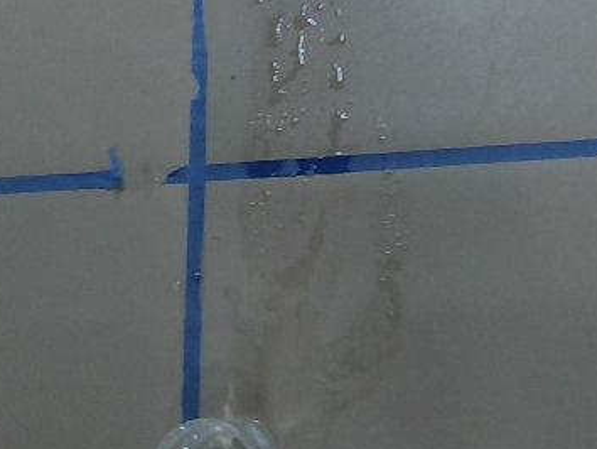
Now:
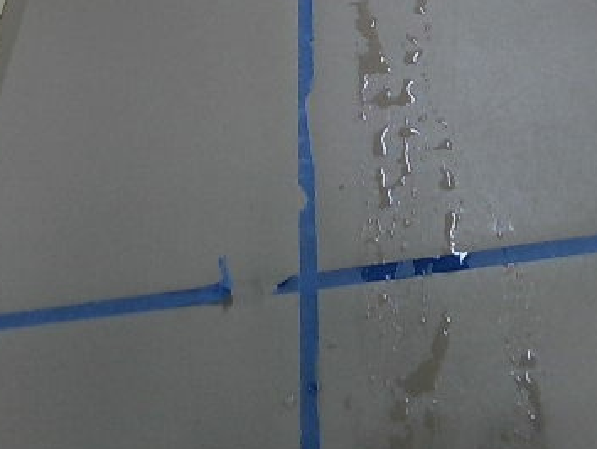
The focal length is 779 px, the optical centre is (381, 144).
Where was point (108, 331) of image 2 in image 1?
[5, 210]
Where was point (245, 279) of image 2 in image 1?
[136, 167]
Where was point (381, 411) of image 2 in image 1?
[258, 300]
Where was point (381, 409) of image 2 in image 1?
[258, 299]
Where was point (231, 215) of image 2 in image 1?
[124, 99]
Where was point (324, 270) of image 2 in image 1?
[212, 164]
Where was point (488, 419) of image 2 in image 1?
[351, 313]
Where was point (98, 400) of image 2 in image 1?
out of view
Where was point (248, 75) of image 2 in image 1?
out of view
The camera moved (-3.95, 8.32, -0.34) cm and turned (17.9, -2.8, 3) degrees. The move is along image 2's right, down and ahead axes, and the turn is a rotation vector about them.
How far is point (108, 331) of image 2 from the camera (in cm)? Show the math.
Same point in image 1: (5, 210)
Lens distortion: small
Without the rotation = (5, 210) rotated by (-17.9, 2.8, -3) degrees = (33, 486)
Shift in y = 486 - 331 = 155 px
Pixels from centre = 486 - 144 = 342 px
Depth = (focal length * move down - pixels from centre * move ahead) / shift = (779 * 8.32 - 342 * (-0.34)) / 155 = (6481.28 - (-116.28)) / 155 = 6597.56 / 155 = 42.6 cm
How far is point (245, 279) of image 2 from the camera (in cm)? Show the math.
Same point in image 1: (136, 167)
Lens distortion: small
Without the rotation = (136, 167) rotated by (-17.9, 2.8, -3) degrees = (172, 432)
Shift in y = 432 - 279 = 153 px
Pixels from centre = 432 - 144 = 288 px
Depth = (focal length * move down - pixels from centre * move ahead) / shift = (779 * 8.32 - 288 * (-0.34)) / 153 = (6481.28 - (-97.92)) / 153 = 6579.2 / 153 = 43.0 cm
